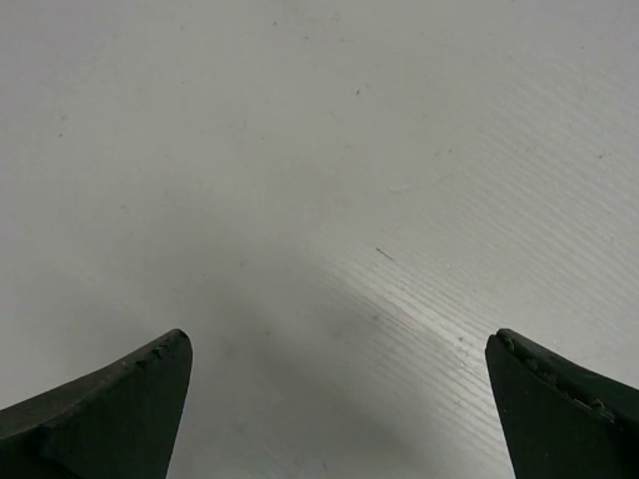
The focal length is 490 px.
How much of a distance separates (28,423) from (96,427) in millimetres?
14

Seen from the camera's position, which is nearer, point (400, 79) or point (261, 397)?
point (261, 397)

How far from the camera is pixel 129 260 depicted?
0.771 ft

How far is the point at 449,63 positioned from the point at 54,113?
0.197 meters

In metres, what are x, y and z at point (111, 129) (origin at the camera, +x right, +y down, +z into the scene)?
(-0.102, -0.054, 0.249)

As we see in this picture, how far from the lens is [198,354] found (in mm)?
223

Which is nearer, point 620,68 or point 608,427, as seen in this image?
point 608,427

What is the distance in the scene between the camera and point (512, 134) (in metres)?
0.232

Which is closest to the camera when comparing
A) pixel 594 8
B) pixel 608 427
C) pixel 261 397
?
pixel 608 427

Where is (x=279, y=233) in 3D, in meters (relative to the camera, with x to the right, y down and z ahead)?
(-0.018, -0.003, 0.232)

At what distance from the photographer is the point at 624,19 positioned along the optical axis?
0.785 ft

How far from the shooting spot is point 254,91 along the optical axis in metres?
0.247

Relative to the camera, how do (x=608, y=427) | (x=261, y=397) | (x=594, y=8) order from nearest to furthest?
(x=608, y=427) < (x=261, y=397) < (x=594, y=8)

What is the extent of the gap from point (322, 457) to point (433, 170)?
140 mm

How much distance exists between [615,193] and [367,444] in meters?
0.163

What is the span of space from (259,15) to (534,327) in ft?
0.663

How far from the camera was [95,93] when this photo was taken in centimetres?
25.3

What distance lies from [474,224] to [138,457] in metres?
0.171

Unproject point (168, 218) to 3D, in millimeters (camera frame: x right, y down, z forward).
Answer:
(-71, -10, 237)

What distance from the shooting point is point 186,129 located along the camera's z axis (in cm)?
24.6

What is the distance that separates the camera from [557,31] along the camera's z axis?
241 millimetres

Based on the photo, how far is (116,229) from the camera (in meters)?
0.238
